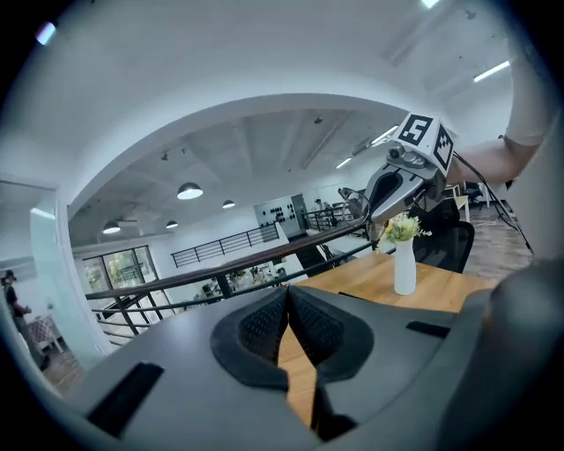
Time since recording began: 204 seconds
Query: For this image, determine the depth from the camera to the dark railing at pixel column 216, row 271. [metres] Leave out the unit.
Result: 0.89
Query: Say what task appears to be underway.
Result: Handling flowers with hand-held grippers
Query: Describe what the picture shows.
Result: A gripper's wide-angle view shows a white vase of flowers on a wooden table, with a person's arm near another gripper bearing black-and-white markers, in a bright room with railings and hanging lamps.
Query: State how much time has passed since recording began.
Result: 204 seconds have passed since recording began.
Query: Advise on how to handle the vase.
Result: Grip it gently and keep it upright
